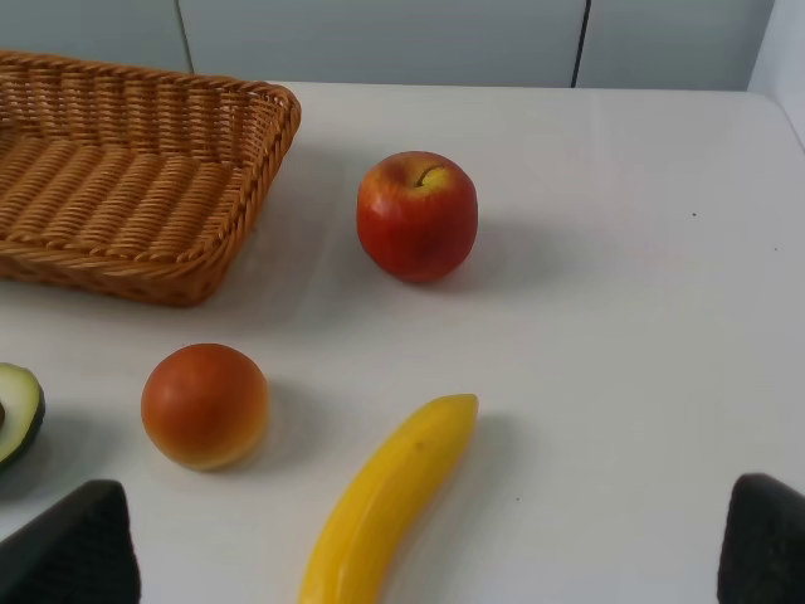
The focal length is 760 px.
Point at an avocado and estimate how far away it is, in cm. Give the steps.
Pixel: (14, 413)
Edge pixels: (22, 368), (22, 454)
Span in pixels = 454 − 368 = 86 px
True span ≈ 4.7 cm
Depth = focal length × true span ÷ span in pixels = 760 × 4.7 ÷ 86 = 41.5 cm
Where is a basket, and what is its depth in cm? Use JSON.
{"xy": [125, 190], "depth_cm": 55.6}
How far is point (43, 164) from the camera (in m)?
0.582
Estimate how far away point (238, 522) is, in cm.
40.3
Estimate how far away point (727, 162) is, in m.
0.602
